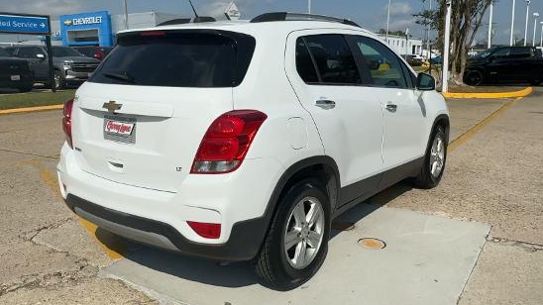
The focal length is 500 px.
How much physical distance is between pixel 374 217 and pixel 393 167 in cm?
52

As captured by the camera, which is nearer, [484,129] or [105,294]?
[105,294]

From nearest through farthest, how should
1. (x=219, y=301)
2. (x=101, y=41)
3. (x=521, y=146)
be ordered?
(x=219, y=301)
(x=521, y=146)
(x=101, y=41)

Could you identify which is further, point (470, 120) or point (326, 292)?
point (470, 120)

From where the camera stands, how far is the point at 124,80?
10.7 feet

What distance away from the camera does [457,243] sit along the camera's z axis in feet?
13.2

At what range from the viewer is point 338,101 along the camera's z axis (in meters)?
3.54

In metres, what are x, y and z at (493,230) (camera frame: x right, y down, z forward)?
(1.90, 0.66, 4.30)

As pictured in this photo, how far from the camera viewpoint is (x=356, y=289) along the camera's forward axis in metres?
3.28

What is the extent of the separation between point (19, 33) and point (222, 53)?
54.2 feet

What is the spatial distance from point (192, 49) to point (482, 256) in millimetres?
2586

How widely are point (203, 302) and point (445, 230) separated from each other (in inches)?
88.2

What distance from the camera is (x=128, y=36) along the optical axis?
11.7ft

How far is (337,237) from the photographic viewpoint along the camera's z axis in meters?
4.15

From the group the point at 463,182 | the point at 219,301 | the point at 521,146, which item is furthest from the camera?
the point at 521,146

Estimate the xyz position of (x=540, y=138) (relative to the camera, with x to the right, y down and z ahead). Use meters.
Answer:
(4.68, -0.25, 8.71)

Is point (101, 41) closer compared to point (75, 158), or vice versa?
point (75, 158)

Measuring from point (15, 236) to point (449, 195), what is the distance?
13.7 ft

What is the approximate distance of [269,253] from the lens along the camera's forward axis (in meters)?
3.05

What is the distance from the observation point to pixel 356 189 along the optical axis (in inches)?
152

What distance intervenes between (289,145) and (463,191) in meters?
3.22

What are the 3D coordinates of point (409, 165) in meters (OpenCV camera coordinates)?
(1.31, 0.13, 4.77)

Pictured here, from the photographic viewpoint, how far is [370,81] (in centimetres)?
407
